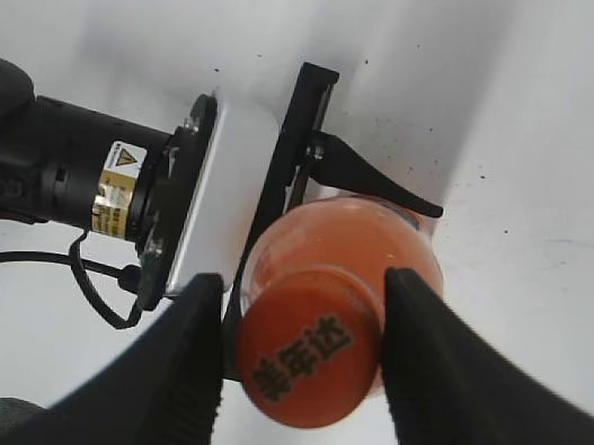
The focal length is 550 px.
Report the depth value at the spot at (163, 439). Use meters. 0.077
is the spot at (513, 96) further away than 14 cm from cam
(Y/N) Y.
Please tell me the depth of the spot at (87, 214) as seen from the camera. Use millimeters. 249
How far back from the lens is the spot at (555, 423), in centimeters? 6.7
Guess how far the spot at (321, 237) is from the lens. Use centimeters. 15.0
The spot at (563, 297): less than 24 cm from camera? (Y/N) N.
